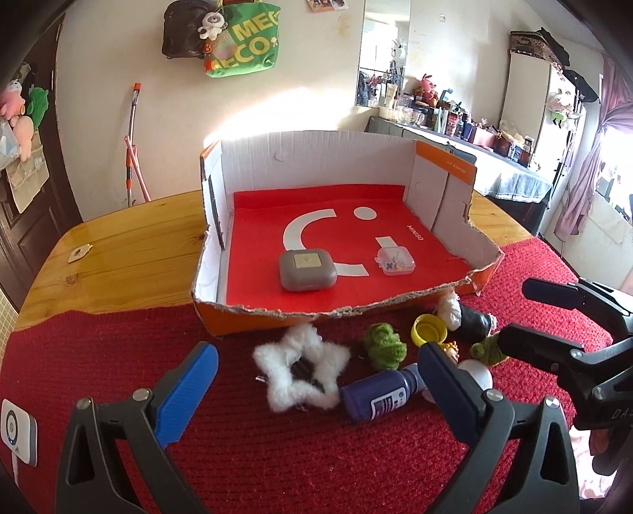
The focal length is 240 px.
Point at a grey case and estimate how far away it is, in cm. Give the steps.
Location: (307, 270)
Endpoints: (279, 272), (335, 267)
Size in pixels = sqrt((335 - 279)**2 + (272 - 267)**2) = 56 px
Physical size ~ 5.0 cm
Depth = focal length * physical size / size in pixels = 240 * 5.0 / 56 = 21.4 cm
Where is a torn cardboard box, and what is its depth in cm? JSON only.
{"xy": [317, 166], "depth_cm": 31.0}
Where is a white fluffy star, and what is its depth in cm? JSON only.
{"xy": [303, 370], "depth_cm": 16.0}
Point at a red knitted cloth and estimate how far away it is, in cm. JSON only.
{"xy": [277, 455], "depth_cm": 12.1}
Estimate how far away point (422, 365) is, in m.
0.096
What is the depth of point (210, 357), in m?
0.097
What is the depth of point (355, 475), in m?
0.111
